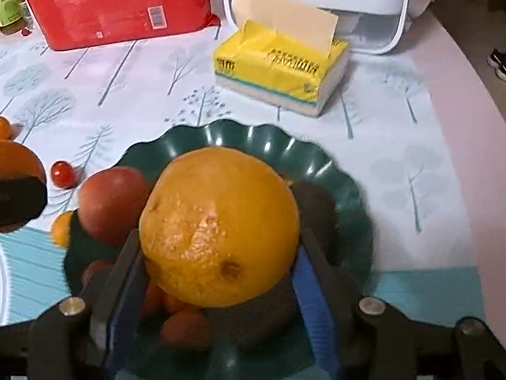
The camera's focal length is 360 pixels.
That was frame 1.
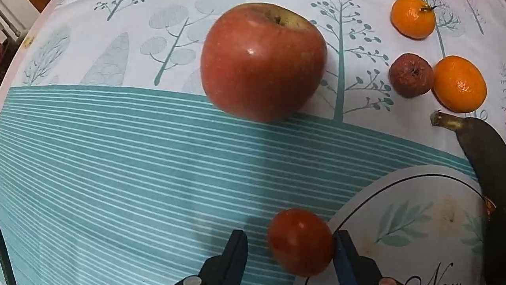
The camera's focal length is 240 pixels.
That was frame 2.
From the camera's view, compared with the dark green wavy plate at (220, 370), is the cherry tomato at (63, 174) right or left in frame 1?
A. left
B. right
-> A
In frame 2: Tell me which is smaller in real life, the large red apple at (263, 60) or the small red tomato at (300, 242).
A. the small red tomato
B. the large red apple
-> A
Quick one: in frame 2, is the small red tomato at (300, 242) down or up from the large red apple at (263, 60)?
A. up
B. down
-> B
